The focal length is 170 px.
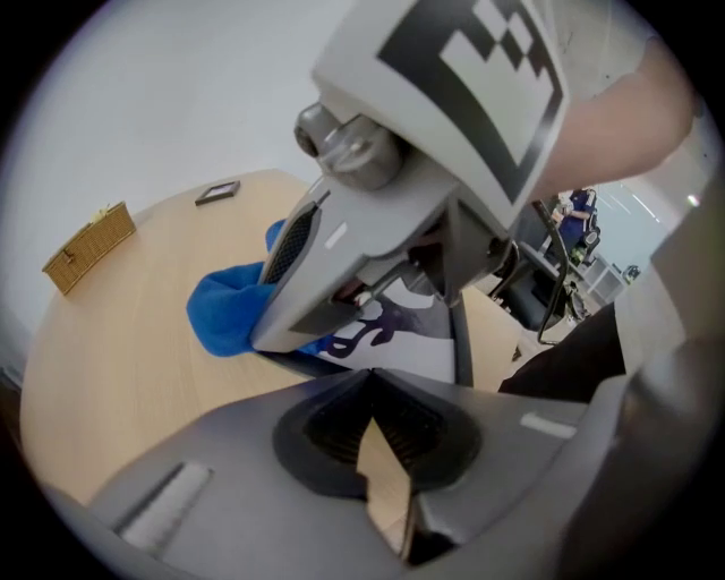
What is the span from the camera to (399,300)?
17.2 cm

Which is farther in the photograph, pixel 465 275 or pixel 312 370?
pixel 312 370

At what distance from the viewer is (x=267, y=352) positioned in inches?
4.71

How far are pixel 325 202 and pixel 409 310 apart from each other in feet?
0.40

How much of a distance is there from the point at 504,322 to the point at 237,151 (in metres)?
1.00

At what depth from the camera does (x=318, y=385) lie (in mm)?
65

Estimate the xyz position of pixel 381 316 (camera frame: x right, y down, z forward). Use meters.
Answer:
(0.016, 0.025, 0.156)

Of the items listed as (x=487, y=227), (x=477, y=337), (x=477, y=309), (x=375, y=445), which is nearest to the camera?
(x=487, y=227)

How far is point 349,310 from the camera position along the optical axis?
9.6cm

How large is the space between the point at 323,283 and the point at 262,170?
2.911 feet

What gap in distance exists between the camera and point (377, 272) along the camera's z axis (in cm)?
8.2

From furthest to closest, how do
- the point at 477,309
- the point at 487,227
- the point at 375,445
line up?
the point at 477,309, the point at 375,445, the point at 487,227

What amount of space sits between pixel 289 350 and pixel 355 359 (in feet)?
0.16

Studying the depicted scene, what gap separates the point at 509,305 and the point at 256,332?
0.95 meters

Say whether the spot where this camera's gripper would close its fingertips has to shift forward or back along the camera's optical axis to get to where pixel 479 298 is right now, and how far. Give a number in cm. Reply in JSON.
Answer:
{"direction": "forward", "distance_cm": 8.6}

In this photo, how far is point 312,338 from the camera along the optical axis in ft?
0.34

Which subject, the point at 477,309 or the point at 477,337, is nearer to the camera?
the point at 477,337

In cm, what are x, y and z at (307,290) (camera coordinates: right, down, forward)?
(-2.7, 0.1, 8.0)

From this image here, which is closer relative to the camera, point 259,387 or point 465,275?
point 465,275

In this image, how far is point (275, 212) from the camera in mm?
309

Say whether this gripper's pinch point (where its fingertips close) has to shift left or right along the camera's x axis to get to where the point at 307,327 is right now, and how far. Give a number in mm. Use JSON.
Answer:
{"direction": "left", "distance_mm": 41}

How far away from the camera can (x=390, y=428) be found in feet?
0.23

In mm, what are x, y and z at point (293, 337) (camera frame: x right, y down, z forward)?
(-44, 30, 99)

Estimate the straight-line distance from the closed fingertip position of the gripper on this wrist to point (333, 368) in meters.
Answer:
0.03

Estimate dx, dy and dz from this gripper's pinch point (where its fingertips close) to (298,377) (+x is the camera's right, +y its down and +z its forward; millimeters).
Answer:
(-57, 12, 4)

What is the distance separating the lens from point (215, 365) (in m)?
0.11

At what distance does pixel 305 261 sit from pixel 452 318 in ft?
0.49
